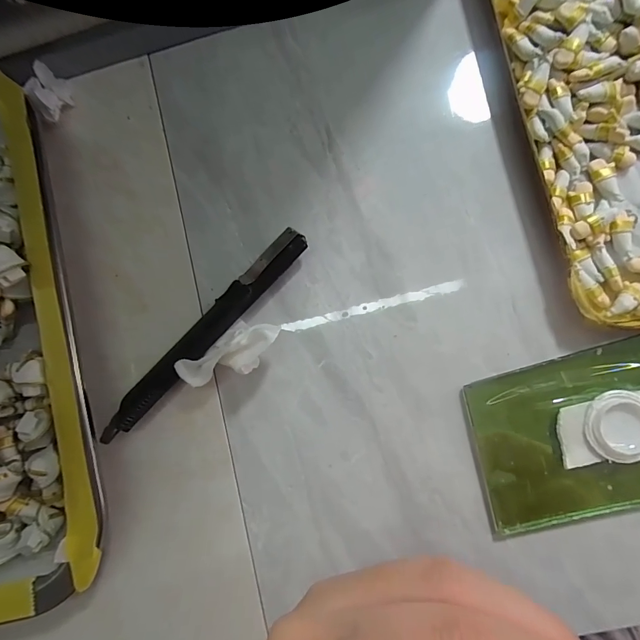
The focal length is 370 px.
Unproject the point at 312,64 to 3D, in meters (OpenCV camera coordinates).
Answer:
(-0.004, -0.134, 0.195)

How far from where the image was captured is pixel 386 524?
169mm

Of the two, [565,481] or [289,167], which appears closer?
[565,481]

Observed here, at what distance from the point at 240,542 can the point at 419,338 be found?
0.127m

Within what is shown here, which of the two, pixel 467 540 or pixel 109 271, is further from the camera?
pixel 109 271

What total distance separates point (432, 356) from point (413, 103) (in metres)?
0.127

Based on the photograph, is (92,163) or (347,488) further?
(92,163)

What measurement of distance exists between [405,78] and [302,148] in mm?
63

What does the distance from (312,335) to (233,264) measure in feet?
0.177

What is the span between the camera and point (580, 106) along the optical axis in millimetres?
165

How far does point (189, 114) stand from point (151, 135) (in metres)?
0.023

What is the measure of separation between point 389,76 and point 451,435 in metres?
0.180

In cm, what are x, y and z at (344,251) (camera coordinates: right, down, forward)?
(1.2, -3.4, 18.3)

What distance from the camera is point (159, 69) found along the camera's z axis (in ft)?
0.663

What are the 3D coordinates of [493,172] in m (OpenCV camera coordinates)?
(0.083, -0.071, 0.180)

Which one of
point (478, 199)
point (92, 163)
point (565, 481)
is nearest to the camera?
point (565, 481)

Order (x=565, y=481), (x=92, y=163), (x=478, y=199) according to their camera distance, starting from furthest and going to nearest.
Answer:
(x=92, y=163)
(x=478, y=199)
(x=565, y=481)

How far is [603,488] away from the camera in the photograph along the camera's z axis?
0.515 feet

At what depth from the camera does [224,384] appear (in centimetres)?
18.2

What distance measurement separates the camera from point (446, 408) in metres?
0.171

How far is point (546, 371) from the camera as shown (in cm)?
16.4

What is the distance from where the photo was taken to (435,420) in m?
0.171

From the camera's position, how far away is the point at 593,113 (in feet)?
0.544
